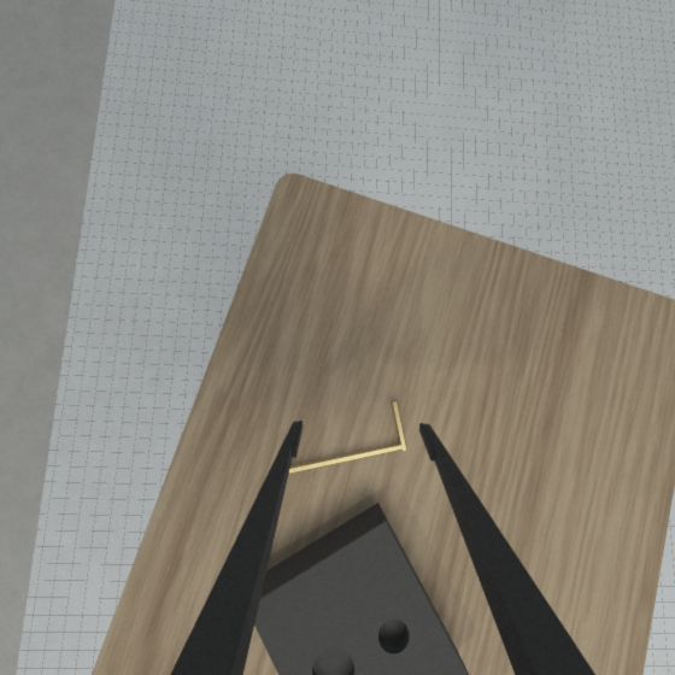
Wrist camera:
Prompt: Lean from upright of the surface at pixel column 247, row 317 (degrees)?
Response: 90°.

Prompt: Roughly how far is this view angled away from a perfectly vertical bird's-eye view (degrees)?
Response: 7°.

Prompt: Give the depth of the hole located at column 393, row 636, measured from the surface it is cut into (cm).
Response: 0.9cm.

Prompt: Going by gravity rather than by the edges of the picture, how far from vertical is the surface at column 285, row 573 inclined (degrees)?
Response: 0°.

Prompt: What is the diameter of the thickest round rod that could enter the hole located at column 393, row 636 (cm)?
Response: 1.7cm.

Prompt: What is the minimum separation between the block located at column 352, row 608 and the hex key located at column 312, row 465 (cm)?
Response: 3.0cm.

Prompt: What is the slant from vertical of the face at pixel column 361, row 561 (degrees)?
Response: 90°.

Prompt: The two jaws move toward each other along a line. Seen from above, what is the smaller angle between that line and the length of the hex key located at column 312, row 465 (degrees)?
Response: 12°.

